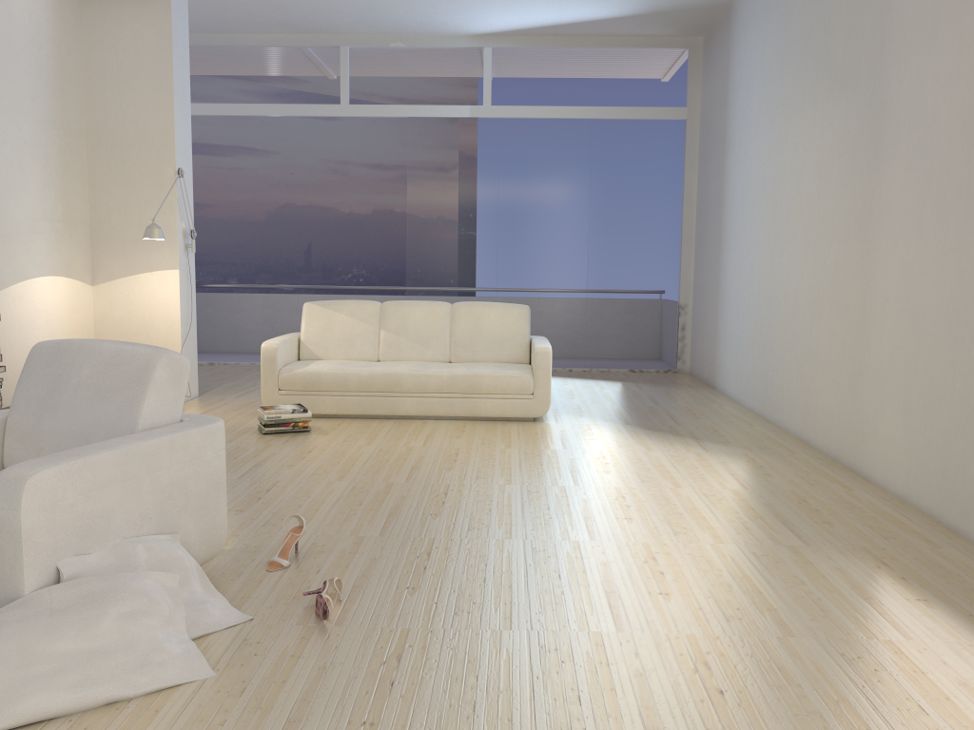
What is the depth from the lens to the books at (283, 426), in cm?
583.0
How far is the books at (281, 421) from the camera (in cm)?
582.7
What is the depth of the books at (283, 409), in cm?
581.7
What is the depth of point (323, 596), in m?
2.77
